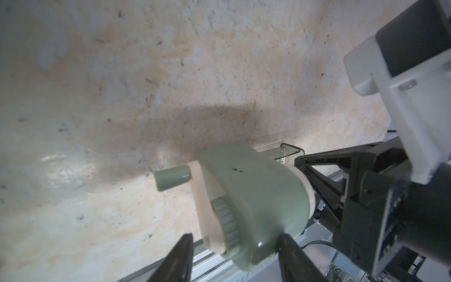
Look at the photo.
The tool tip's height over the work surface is 6.2 centimeters.
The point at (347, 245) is 10.2 centimeters above the work surface.
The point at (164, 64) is 0.0 centimeters above the work surface.
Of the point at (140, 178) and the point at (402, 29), the point at (402, 29) is higher.
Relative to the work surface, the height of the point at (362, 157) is 8.6 centimeters.
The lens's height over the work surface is 11.6 centimeters.
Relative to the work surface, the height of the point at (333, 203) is 7.8 centimeters.
